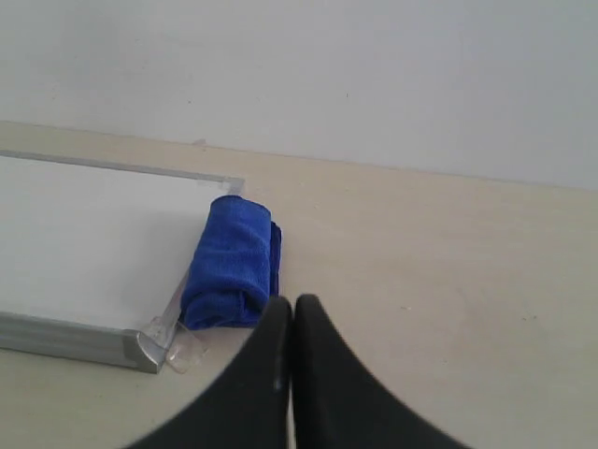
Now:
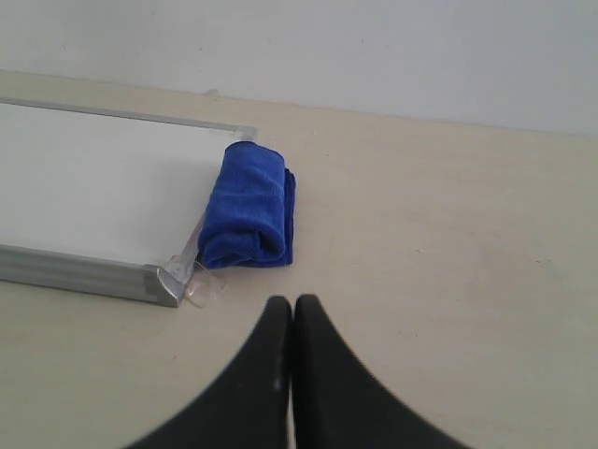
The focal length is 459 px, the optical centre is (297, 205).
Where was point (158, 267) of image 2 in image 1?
[138, 332]
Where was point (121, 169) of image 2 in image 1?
[105, 223]
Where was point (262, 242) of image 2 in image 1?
[246, 302]
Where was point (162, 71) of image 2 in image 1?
[150, 122]
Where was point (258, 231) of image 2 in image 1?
[242, 291]
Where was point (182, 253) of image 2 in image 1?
[164, 313]
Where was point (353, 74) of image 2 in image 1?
[338, 127]
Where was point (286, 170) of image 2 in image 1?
[272, 224]
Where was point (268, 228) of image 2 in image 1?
[253, 288]
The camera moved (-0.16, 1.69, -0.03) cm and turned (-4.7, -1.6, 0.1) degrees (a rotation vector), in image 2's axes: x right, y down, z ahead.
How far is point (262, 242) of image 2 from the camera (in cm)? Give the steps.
In image 1: (246, 302)
Lens distortion: small
Corrected for the turn = (246, 302) rotated by (4.7, 1.6, -0.1) degrees = (260, 263)
Disparity in y = 263 − 242 = 21 px
Pixels from centre = 263 − 205 = 58 px
Depth = (focal length × move down − pixels from centre × move ahead) ÷ disparity = (459 × 1.69 − 58 × (-0.03)) ÷ 21 = (775.71 − (-1.74)) ÷ 21 = 777.45 ÷ 21 = 37.0 cm
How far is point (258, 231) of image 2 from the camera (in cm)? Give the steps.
In image 1: (242, 291)
Lens distortion: small
Corrected for the turn = (242, 291) rotated by (4.7, 1.6, -0.1) degrees = (256, 252)
Disparity in y = 252 − 231 = 21 px
Pixels from centre = 252 − 205 = 47 px
Depth = (focal length × move down − pixels from centre × move ahead) ÷ disparity = (459 × 1.69 − 47 × (-0.03)) ÷ 21 = (775.71 − (-1.41)) ÷ 21 = 777.12 ÷ 21 = 37.0 cm
